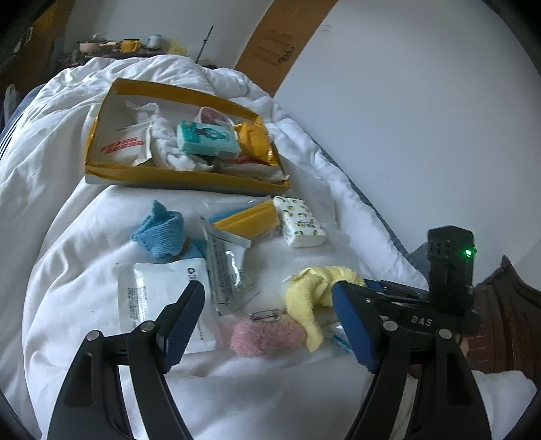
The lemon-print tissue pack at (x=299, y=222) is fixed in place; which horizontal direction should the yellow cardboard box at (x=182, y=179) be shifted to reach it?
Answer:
Right
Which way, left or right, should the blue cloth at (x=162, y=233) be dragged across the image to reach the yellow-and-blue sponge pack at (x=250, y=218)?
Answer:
Right
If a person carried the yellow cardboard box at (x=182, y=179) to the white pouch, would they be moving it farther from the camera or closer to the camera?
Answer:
Closer
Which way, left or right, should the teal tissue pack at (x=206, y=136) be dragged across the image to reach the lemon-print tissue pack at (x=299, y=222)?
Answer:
Right
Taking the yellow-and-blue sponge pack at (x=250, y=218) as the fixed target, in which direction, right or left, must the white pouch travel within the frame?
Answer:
Right
